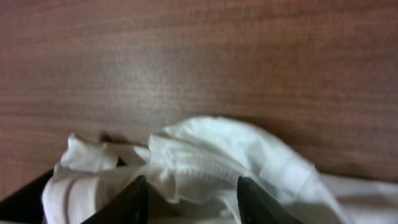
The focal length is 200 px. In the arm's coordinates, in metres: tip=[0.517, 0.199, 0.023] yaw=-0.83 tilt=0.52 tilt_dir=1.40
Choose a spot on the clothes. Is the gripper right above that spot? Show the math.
Clothes: at (205, 155)
Going straight down, the gripper lands at: (203, 178)
Offset right in the picture ~ -0.001 m
Offset up in the picture ~ 0.011 m
Picture right, in the arm's axes = (cos(yaw), sin(yaw)) = (cos(-0.83), sin(-0.83)) = (0.675, -0.738)
Picture up, in the arm's axes = (-sin(yaw), cos(yaw)) = (0.738, 0.675)
Move = offset right * picture right + offset up * picture up = -0.001 * (0.675, -0.738) + 0.011 * (0.738, 0.675) = (0.007, 0.008) m
Target = tip + move = (0.517, 0.199) + (0.007, 0.008) = (0.524, 0.207) m
Length of the move = sqrt(0.007**2 + 0.008**2) = 0.011 m
Lined up (within 0.02 m)? 0.011 < 0.02, so yes
